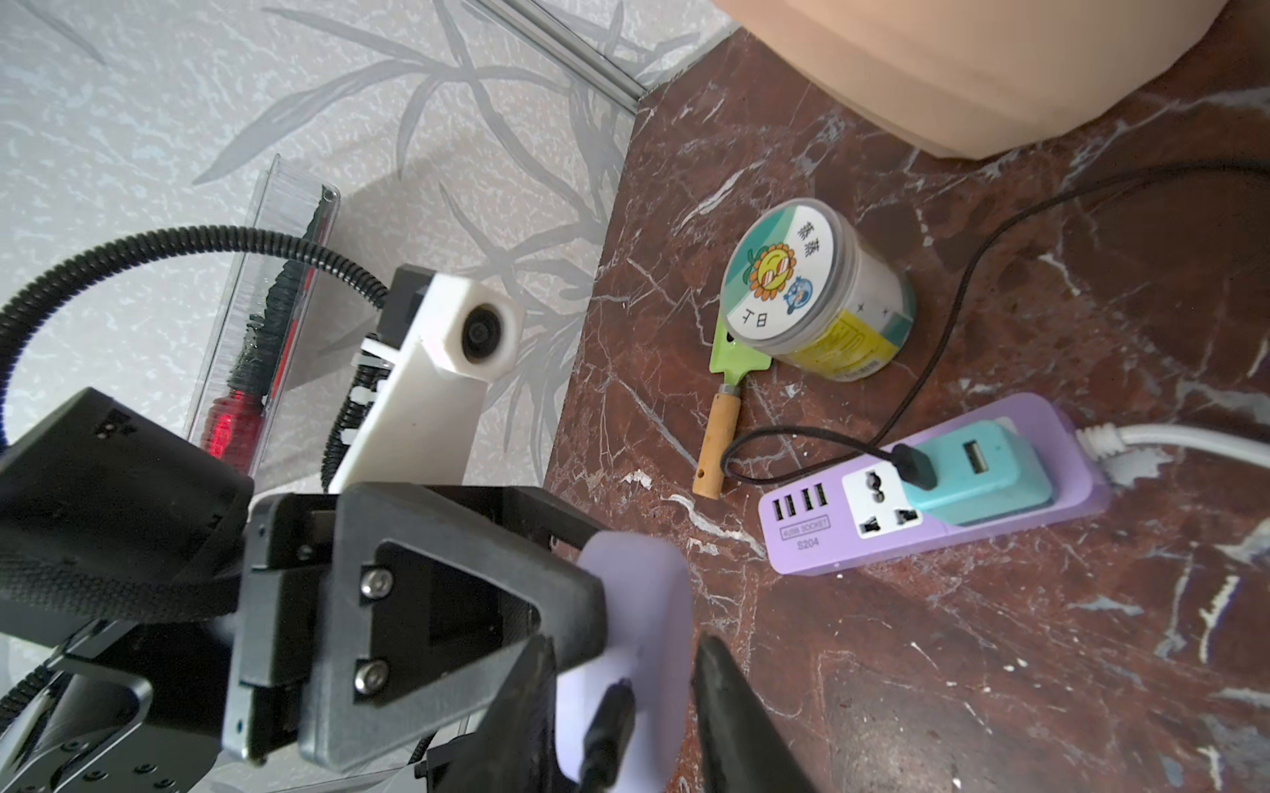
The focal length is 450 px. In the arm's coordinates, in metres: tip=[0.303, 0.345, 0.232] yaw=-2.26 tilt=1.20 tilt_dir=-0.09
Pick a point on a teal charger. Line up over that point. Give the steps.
Teal charger: pixel (989, 474)
Spot straight below the gripper: (645, 652)
Gap right in the image ≈ 0.032 m
Gap up in the image ≈ 0.052 m
Image right, in the arm's axes = (cos(yaw), sin(yaw)) = (cos(-2.26), sin(-2.26)) = (-0.636, -0.772)
Image up, in the arm's axes = (-sin(yaw), cos(yaw)) = (0.772, -0.636)
Move = gap right × image right + gap up × image up = 0.032 × (-0.636, -0.772) + 0.052 × (0.772, -0.636) = (0.020, -0.058) m
Target = tip + move = (0.303, 0.345) + (0.020, -0.058) = (0.323, 0.287) m
Distance to move = √(0.020² + (-0.058)²) = 0.061 m
Lined up to begin with (within 0.02 m)? 0.061 ≥ 0.02, so no
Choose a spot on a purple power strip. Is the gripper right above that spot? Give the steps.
Purple power strip: pixel (817, 540)
Spot straight below the gripper: (645, 652)
Gap right in the image ≈ -0.071 m (measured in the arm's xy plane; from this camera angle, the point appears right of the landing spot)
Gap up in the image ≈ 0.044 m
Image right, in the arm's axes = (cos(yaw), sin(yaw)) = (cos(-2.26), sin(-2.26)) = (-0.636, -0.772)
Image up, in the arm's axes = (-sin(yaw), cos(yaw)) = (0.772, -0.636)
Move = gap right × image right + gap up × image up = -0.071 × (-0.636, -0.772) + 0.044 × (0.772, -0.636) = (0.079, 0.027) m
Target = tip + move = (0.303, 0.345) + (0.079, 0.027) = (0.382, 0.372) m
Distance to move = √(0.079² + 0.027²) = 0.083 m
Lined up (within 0.02 m)? 0.083 ≥ 0.02, so no
